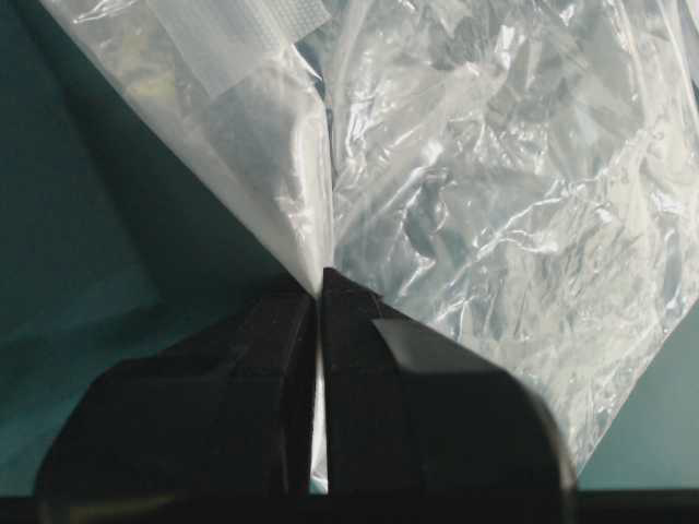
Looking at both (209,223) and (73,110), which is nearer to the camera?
(73,110)

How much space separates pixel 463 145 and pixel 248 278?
2.69 inches

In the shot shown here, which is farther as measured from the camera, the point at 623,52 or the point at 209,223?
the point at 623,52

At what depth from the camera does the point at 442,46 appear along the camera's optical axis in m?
0.18

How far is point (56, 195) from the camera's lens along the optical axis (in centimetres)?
11.8

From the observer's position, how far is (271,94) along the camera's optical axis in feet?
0.52

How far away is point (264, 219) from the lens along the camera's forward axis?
0.16 meters

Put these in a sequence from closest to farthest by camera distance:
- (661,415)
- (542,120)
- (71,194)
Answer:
(71,194), (542,120), (661,415)

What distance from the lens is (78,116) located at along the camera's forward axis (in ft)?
0.40

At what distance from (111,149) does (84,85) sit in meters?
0.02

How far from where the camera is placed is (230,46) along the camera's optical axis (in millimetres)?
155

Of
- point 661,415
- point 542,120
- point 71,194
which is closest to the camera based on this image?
point 71,194

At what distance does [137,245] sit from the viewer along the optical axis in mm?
127

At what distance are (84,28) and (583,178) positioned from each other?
0.463 feet

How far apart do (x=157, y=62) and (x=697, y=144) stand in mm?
187

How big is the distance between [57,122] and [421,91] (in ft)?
0.31

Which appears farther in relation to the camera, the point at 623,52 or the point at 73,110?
the point at 623,52

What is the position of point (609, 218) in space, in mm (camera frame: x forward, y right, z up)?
(213, 84, 12)

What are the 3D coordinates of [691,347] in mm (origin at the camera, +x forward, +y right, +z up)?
(266, 137, -35)

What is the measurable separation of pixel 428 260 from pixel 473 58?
55 mm

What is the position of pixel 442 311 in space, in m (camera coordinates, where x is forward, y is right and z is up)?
(0.183, 0.028, -0.014)

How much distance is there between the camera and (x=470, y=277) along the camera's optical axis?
0.19m

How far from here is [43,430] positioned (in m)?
0.12
